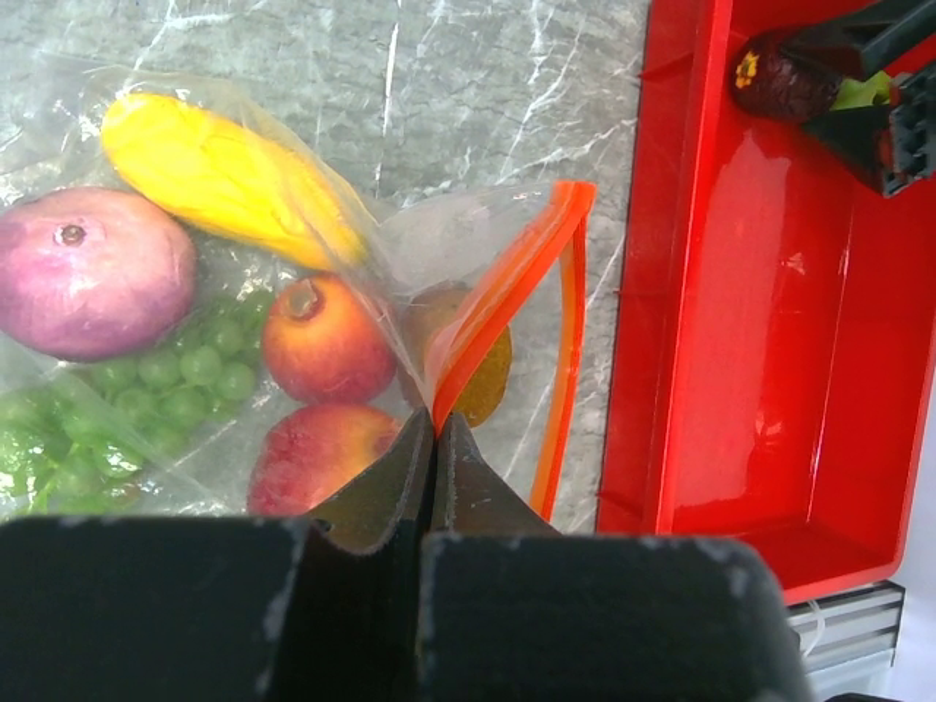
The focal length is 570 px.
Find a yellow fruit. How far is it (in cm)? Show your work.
Location: (225, 179)
Edges: (213, 233), (256, 134)
Apparent size = sqrt((256 - 213)^2 + (233 - 134)^2) = 108 px
Real size ≈ 4.7 cm
Distance = focal length * real size / apparent size = 570 * 4.7 / 108 = 24.8 cm
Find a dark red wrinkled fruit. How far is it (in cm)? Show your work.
Location: (781, 88)
Edges: (743, 49), (817, 116)
Apparent size = sqrt((817 - 743)^2 + (116 - 49)^2) = 100 px
Real size ≈ 7.1 cm
Distance = focal length * real size / apparent size = 570 * 7.1 / 100 = 40.5 cm
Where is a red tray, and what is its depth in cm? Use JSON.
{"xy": [775, 351], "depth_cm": 48.6}
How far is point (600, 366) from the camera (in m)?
0.409
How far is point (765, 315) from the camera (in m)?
0.474
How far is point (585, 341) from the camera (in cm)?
40.0
